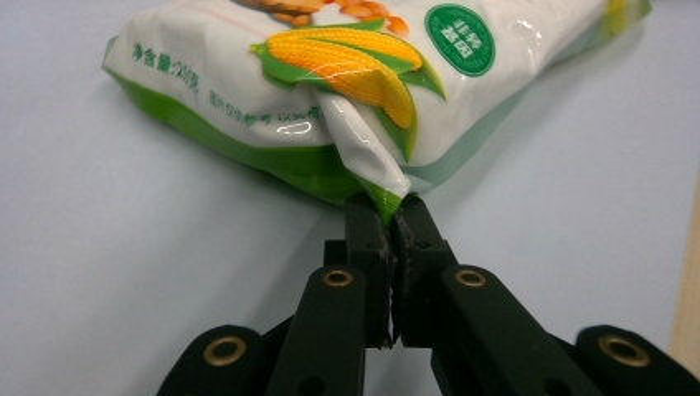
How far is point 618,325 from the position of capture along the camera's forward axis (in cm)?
11.6

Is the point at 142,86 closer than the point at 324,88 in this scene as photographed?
No

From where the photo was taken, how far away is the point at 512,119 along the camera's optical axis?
0.155 m

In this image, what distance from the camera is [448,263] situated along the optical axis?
0.248 feet

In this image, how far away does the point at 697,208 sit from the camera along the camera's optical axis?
139 mm

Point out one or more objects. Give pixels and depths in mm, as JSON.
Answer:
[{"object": "white-and-green corn packet", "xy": [347, 84], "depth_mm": 96}]

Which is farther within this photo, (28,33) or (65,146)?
(28,33)

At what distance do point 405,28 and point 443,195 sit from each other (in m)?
0.061

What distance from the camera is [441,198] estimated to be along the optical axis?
0.443 ft

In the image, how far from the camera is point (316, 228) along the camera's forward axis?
0.127 meters

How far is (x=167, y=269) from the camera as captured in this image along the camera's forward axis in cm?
11.9

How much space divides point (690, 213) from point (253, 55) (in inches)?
6.68

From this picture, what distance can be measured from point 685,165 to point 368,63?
0.145 metres

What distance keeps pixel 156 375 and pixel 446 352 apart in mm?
86

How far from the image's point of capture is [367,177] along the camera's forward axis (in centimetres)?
8.6

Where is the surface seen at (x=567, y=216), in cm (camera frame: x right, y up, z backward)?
(8.2, -0.7, -13.4)

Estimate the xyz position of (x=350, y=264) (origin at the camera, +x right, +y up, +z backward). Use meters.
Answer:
(0.000, -0.014, -0.077)
